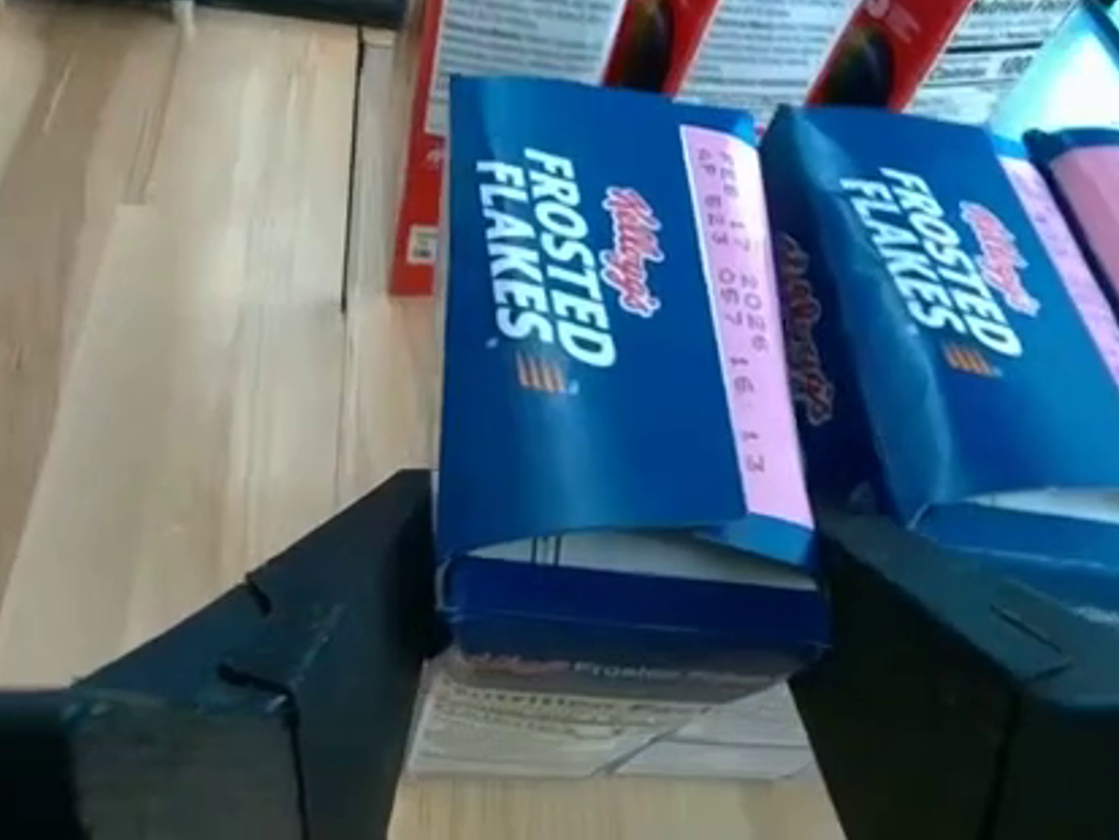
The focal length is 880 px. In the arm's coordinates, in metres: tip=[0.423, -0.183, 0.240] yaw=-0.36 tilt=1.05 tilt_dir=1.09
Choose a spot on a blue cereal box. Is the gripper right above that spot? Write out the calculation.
Blue cereal box: at (600, 719)
Going straight down, the gripper lands at: (606, 501)
Offset right in the picture: about 0.004 m
Offset up in the picture: about -0.020 m
Picture right, in the arm's axes = (cos(yaw), sin(yaw)) = (cos(-0.36), sin(-0.36)) = (0.936, -0.352)
Picture up, in the arm's axes = (-sin(yaw), cos(yaw)) = (0.352, 0.936)
Move = offset right * picture right + offset up * picture up = 0.004 * (0.936, -0.352) + (-0.020) * (0.352, 0.936) = (-0.003, -0.020) m
Target = tip + move = (0.423, -0.183) + (-0.003, -0.020) = (0.420, -0.203) m
Distance to move = sqrt((-0.003)^2 + (-0.020)^2) = 0.02022 m
Lined up (within 0.02 m)? 0.02022 >= 0.02, so no
